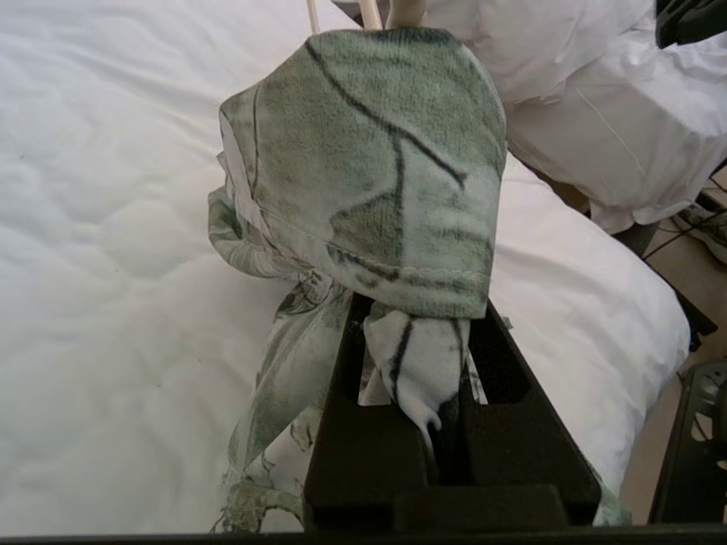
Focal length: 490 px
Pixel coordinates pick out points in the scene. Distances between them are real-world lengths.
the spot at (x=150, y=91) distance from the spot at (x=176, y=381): 0.287 m
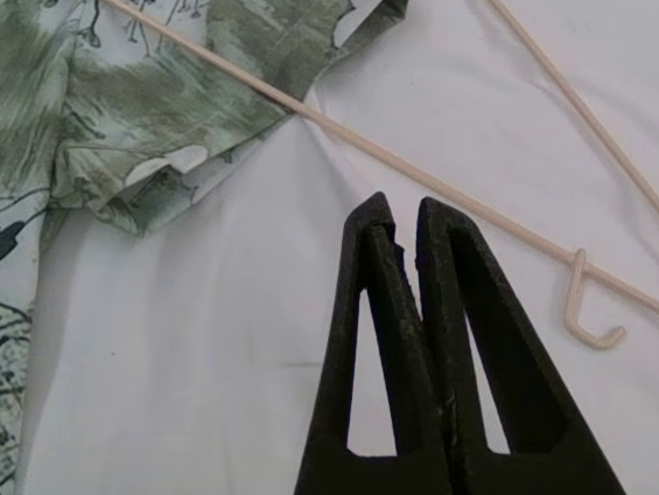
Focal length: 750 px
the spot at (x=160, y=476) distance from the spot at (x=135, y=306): 0.063 m
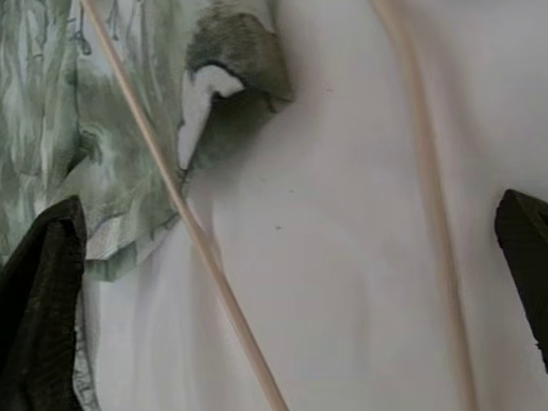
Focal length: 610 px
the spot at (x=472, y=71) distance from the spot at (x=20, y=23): 0.288 m
